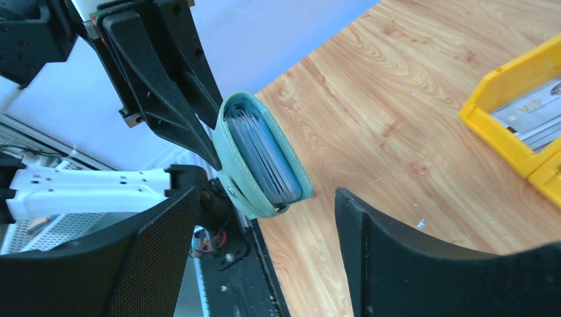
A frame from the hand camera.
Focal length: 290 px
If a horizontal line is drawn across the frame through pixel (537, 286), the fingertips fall above it.
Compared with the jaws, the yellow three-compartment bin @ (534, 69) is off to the right.
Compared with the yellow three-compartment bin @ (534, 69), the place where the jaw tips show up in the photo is lower.
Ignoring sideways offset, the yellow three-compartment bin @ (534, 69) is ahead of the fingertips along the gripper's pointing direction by 0.24m.
